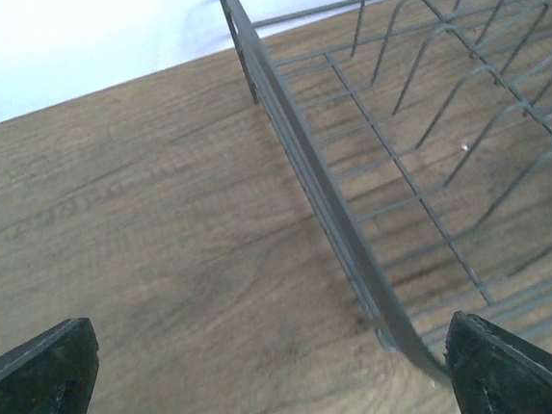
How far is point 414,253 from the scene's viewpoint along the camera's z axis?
0.232 m

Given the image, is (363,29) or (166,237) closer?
(166,237)

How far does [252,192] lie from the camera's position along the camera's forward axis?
0.829ft

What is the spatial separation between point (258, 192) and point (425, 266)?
0.374ft

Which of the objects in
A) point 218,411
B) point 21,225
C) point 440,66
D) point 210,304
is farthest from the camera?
point 440,66

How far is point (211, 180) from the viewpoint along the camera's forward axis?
0.843ft

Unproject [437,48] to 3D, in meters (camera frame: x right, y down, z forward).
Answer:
(0.135, -0.133, 0.314)

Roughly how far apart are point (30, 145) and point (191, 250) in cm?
15.1

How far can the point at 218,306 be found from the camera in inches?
8.61

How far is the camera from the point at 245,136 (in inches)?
10.76

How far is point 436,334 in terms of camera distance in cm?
21.1

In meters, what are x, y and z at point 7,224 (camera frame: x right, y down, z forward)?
(-0.177, 0.012, 0.242)

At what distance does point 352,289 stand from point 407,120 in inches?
5.36

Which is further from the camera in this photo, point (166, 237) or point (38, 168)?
point (38, 168)

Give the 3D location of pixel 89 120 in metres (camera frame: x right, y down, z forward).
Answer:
(-0.142, -0.065, 0.281)

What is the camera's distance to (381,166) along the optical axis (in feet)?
0.859

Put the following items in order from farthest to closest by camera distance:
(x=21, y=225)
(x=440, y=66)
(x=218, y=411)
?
1. (x=440, y=66)
2. (x=21, y=225)
3. (x=218, y=411)

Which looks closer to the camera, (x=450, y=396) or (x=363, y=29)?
(x=450, y=396)

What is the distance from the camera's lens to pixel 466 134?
0.899 ft

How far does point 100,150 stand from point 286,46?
17.2 cm

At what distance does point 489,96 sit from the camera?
0.951ft

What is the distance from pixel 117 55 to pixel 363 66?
19.2 centimetres

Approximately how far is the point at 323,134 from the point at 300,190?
0.163ft
